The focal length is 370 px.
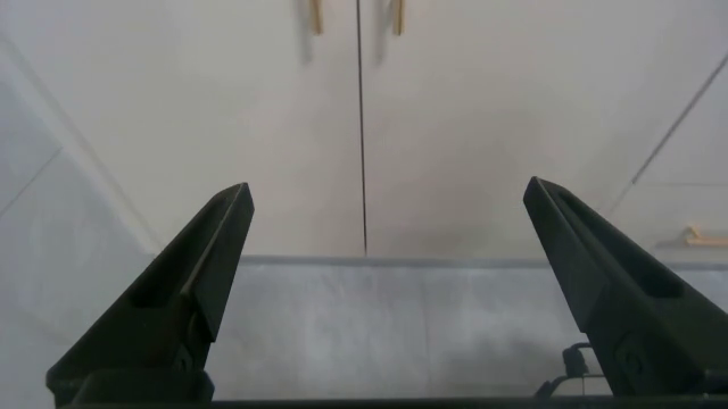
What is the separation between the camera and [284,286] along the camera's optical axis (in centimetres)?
90.5

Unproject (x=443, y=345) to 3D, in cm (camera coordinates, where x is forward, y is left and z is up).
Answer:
(79.9, -16.9, -29.6)

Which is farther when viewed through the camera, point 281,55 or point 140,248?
point 140,248

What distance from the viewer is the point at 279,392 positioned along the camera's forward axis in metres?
0.741

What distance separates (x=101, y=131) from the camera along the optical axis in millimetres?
543

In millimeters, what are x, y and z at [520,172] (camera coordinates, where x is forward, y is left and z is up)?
(588, -247, 58)

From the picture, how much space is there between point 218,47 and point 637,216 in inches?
28.94

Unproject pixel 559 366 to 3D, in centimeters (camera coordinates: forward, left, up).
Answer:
(75.9, -40.0, -32.6)

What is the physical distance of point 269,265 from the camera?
0.940 metres

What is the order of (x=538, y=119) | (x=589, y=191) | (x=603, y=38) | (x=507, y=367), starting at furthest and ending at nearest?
1. (x=507, y=367)
2. (x=589, y=191)
3. (x=538, y=119)
4. (x=603, y=38)

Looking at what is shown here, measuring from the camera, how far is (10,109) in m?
0.494

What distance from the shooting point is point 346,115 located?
20.09 inches

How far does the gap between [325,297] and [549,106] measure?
2.049 ft

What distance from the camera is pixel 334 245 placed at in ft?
2.482

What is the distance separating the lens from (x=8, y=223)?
496mm

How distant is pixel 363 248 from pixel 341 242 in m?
0.048

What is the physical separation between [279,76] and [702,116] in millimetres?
568

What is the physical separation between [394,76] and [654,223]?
57.8 centimetres

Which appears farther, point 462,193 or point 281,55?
point 462,193

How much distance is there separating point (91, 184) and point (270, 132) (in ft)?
1.165

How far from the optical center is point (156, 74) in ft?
1.536

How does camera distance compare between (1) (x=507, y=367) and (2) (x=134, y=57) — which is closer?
(2) (x=134, y=57)

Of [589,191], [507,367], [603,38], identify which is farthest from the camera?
[507,367]
